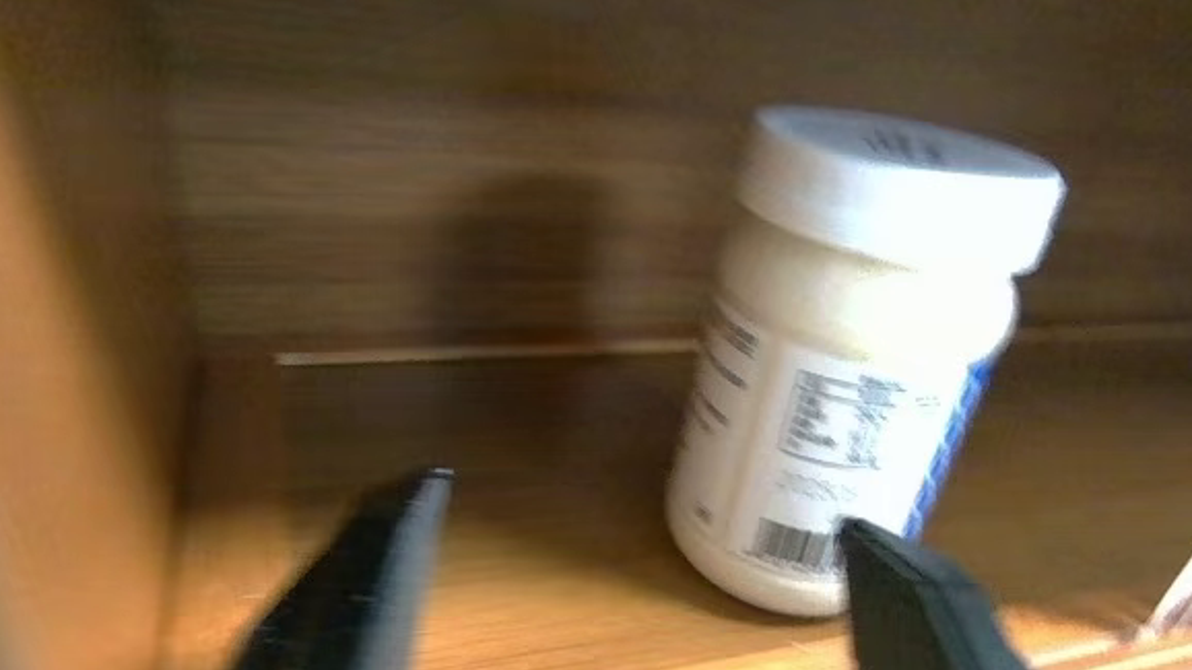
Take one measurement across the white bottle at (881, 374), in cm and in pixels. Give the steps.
True size ≈ 5.2 cm
Endpoints: (706, 326), (976, 401)
Size in the image = sqrt((976 - 706)^2 + (401 - 326)^2) = 280 px
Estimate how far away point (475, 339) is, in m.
0.259
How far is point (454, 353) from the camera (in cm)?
25.9
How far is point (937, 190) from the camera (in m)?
0.123
